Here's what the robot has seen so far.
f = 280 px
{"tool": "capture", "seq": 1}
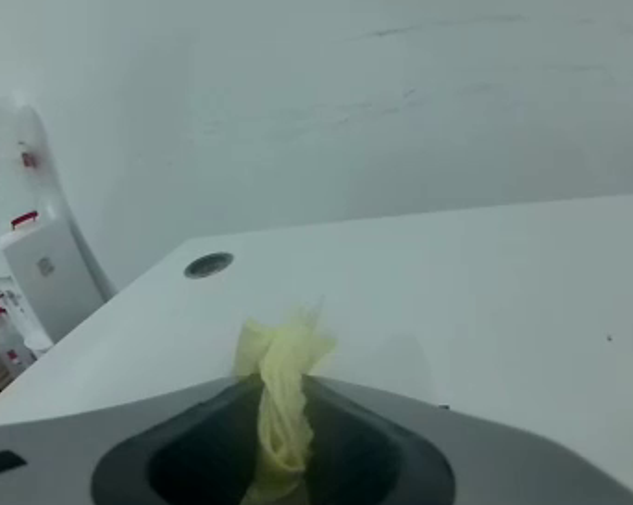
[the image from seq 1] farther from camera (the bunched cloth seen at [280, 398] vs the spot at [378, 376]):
The spot at [378, 376].
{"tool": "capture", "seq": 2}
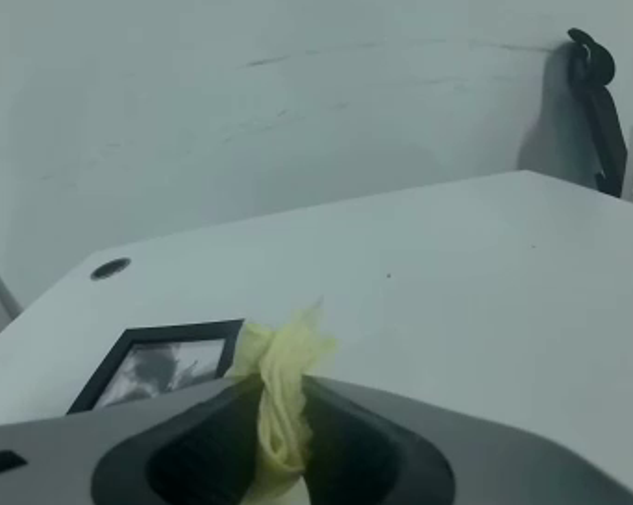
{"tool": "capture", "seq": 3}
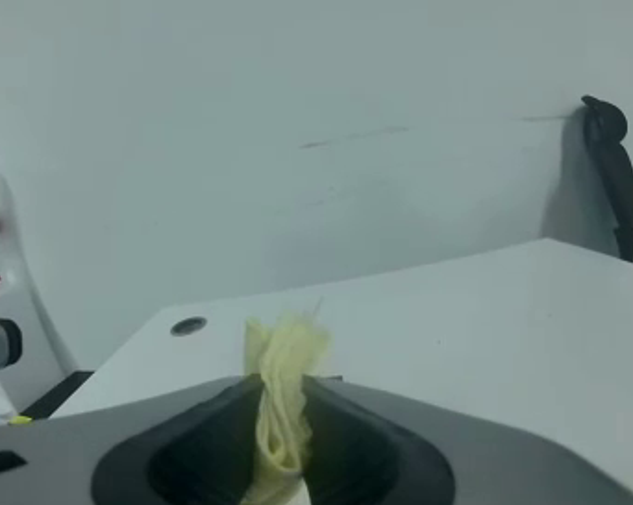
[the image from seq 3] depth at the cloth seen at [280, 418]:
10.2 centimetres.
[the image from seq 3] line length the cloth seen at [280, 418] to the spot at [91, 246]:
102.8 centimetres.
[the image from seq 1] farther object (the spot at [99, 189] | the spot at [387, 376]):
The spot at [99, 189].
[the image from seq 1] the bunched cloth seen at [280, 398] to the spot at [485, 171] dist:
63.4 centimetres.
